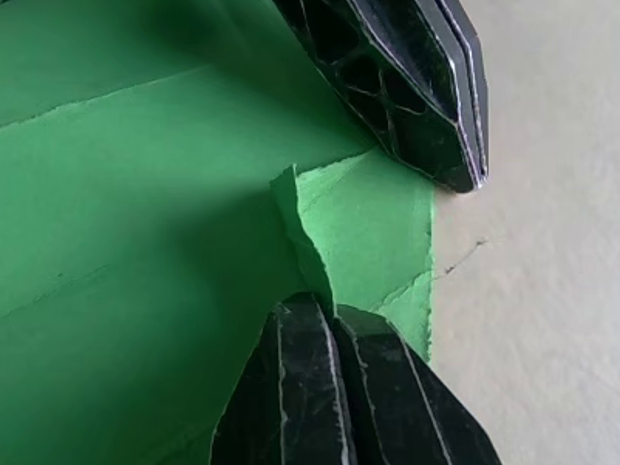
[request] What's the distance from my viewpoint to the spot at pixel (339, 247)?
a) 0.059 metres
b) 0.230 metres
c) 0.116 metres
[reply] c
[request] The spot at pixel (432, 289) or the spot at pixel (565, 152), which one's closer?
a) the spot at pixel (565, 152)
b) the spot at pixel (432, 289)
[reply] b
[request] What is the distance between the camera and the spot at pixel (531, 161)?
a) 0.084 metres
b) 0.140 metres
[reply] b
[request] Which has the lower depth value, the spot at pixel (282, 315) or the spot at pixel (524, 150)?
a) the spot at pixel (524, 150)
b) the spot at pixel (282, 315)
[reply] b
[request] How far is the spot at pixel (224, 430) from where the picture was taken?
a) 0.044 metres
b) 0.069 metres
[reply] b
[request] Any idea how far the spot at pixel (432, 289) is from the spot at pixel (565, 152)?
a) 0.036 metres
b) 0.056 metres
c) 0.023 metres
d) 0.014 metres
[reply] b
